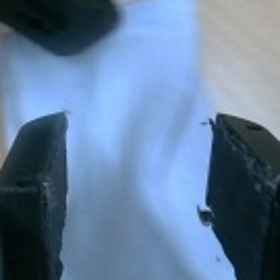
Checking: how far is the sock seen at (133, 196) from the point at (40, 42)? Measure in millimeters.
58 millimetres.
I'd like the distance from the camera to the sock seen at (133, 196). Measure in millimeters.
142 millimetres.
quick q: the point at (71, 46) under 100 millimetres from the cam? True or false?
False.
